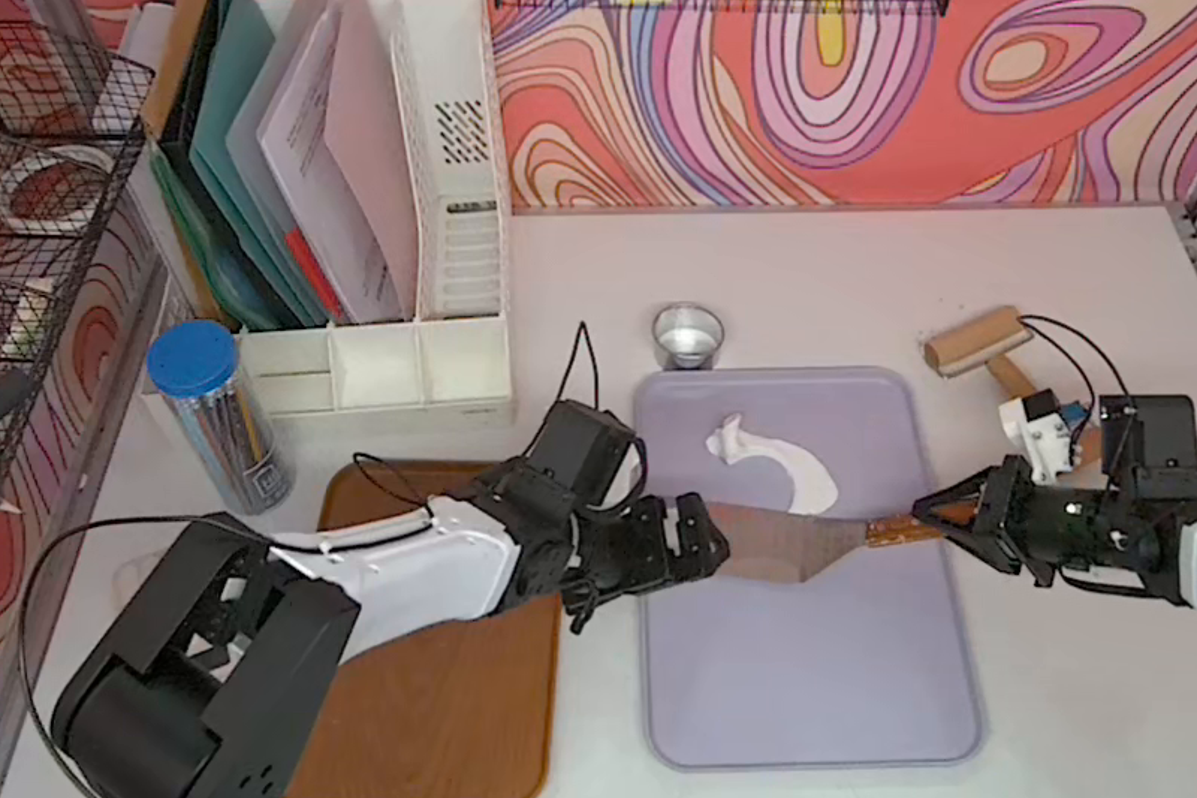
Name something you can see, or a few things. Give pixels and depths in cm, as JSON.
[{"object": "white dough piece", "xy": [805, 490], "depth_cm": 99.2}, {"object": "round metal cutter", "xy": [686, 333], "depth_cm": 111.2}, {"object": "green folder", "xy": [265, 289], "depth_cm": 97.4}, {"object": "tape roll in basket", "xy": [8, 189], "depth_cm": 87.8}, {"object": "white file organizer", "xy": [446, 361], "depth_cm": 105.4}, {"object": "white paper folder", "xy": [332, 142], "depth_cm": 85.9}]
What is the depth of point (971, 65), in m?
1.131
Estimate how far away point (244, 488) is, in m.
0.960
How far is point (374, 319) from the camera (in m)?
1.039
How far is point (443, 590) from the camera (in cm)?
61.1
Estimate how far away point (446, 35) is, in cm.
106.9
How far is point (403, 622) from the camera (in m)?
0.583
